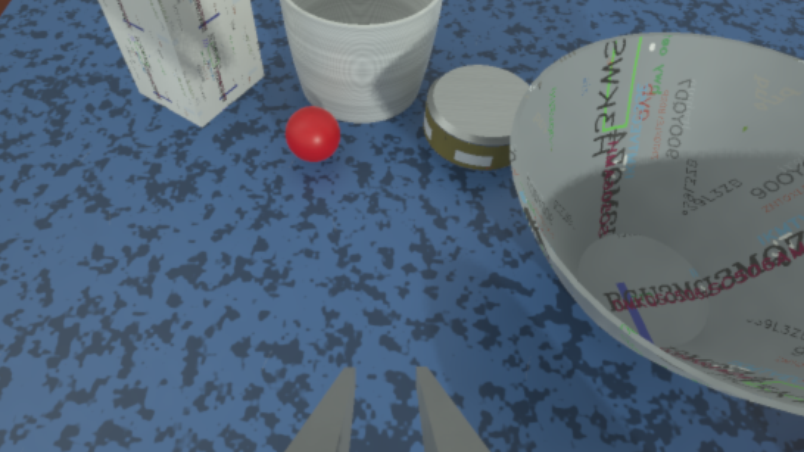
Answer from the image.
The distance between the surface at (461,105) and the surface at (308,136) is 114 millimeters.
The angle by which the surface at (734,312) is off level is 56°.
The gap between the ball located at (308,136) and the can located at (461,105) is 66 millimeters.
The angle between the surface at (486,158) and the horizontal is 90°.
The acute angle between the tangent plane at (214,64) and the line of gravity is 0°.
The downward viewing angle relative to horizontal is 55°.
